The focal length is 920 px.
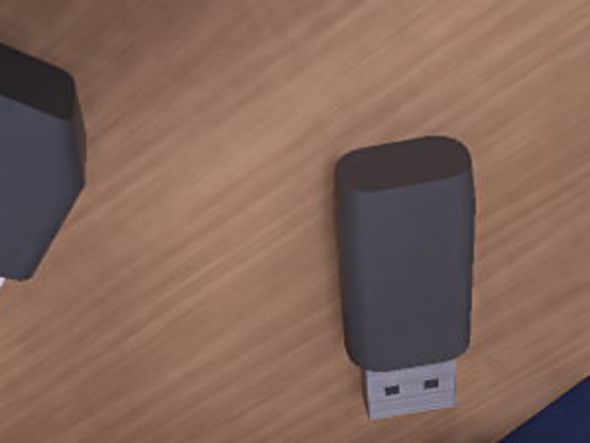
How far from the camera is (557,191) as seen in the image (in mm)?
119

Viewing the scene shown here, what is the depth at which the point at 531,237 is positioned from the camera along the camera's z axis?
4.84 inches

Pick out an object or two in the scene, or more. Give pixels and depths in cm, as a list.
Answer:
- USB stick [406,268]: 11.0 cm

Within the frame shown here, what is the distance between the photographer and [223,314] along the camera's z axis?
0.12 meters

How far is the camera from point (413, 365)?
0.12 metres

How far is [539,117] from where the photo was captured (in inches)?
4.38
